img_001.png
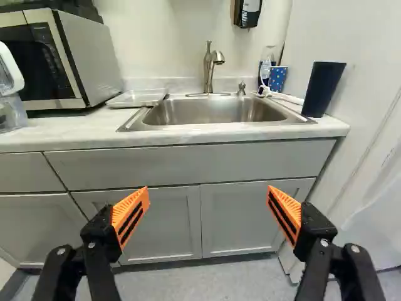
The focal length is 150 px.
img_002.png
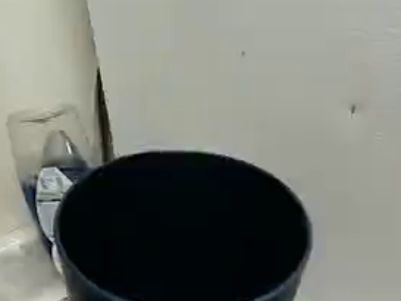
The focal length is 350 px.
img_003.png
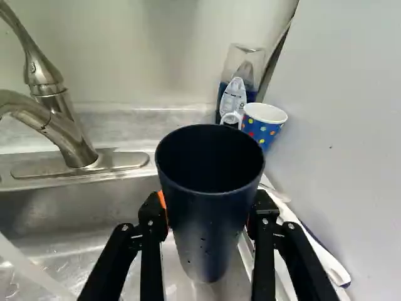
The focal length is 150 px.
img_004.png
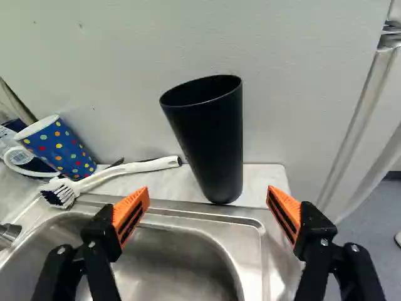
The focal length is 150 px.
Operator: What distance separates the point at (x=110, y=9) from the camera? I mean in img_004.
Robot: 18 cm or so.
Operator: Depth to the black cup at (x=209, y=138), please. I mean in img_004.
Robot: About 15 cm from the camera.
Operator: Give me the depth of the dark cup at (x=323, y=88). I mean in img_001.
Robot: Looks like 47 cm.
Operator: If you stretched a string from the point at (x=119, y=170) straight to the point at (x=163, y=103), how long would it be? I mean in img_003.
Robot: About 19 cm apart.
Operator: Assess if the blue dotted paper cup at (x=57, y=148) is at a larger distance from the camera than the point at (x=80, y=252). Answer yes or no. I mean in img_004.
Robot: yes
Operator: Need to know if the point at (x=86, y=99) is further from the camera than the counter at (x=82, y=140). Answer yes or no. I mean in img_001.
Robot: yes
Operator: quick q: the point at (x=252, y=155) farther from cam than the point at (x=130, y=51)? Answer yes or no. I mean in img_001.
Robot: no
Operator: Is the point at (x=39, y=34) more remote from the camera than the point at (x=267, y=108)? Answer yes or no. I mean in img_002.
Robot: yes
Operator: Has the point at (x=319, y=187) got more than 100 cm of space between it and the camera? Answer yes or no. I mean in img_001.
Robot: no
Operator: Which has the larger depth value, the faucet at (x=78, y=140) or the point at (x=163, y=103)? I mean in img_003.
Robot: The point at (x=163, y=103) is further away.
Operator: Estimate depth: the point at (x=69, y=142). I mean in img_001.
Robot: It's roughly 41 cm from the lens.
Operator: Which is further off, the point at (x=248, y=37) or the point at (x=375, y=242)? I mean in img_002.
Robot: The point at (x=248, y=37), by depth.
